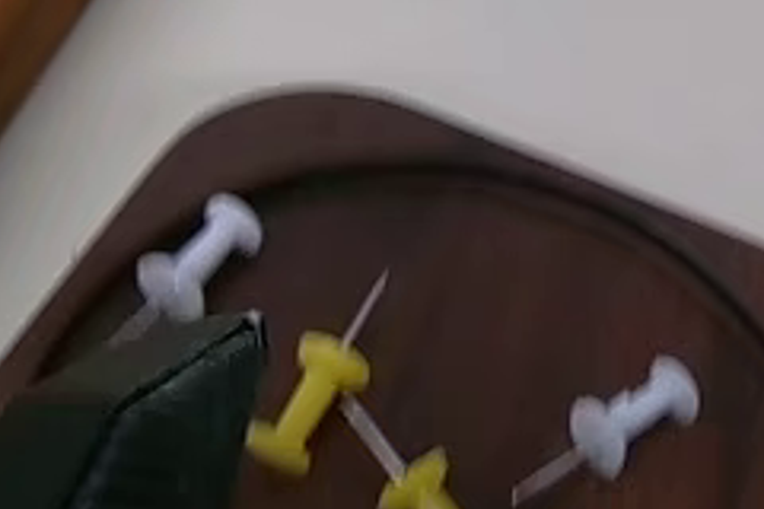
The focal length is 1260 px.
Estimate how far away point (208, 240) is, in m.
0.15
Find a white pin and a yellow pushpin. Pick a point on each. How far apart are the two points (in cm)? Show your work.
White pin: at (603, 427), depth: about 14.3 cm
Yellow pushpin: at (335, 367), depth: about 14.4 cm
Difference across the image: about 3.1 cm
Depth difference = 14.4 - 14.3 = 0.1 cm
Total distance = sqrt(difference across the image^2 + depth difference^2) = sqrt(3.1^2 + 0.1^2) = 3.1 cm
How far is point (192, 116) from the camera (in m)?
0.17
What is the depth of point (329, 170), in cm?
16.0
